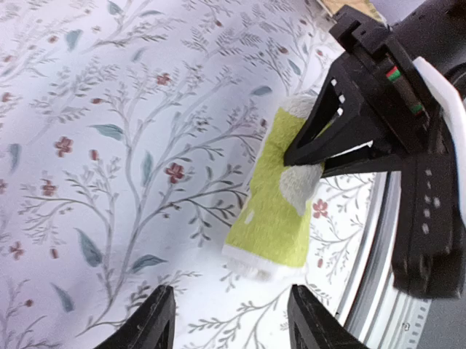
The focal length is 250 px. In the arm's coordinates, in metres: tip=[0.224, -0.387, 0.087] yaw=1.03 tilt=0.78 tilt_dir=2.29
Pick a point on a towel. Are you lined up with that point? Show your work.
Towel: at (266, 246)
Where the gripper would land, going straight down: (198, 273)
Error right in the picture ≈ 0.030 m
Error up in the picture ≈ 0.020 m
Picture right, in the arm's axes = (cos(yaw), sin(yaw)) = (cos(1.03), sin(1.03)) = (0.515, 0.857)
Picture up, in the arm's axes = (-sin(yaw), cos(yaw)) = (-0.857, 0.515)
Move = error right × picture right + error up × picture up = 0.030 × (0.515, 0.857) + 0.020 × (-0.857, 0.515) = (-0.002, 0.036) m
Target = tip + move = (0.224, -0.387) + (-0.002, 0.036) = (0.222, -0.351) m
Length of the move = √((-0.002)² + 0.036²) = 0.036 m
Lined up (within 0.02 m)? 0.036 ≥ 0.02, so no
